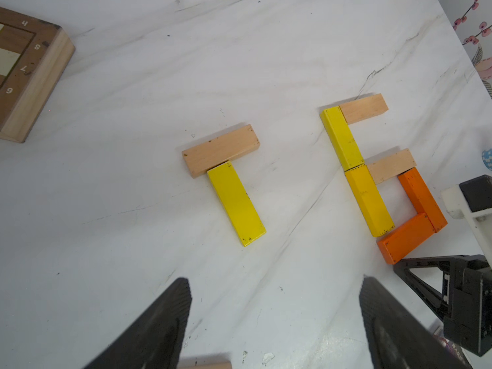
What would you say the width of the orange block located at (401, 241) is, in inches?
approximately 1.3 in
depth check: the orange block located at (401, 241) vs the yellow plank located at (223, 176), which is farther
the orange block
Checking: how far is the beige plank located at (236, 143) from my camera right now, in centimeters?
approximately 27.1 cm
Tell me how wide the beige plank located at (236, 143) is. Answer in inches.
approximately 1.1 in
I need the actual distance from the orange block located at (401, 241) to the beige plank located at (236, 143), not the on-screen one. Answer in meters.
approximately 0.247 m
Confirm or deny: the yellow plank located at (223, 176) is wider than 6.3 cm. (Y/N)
N
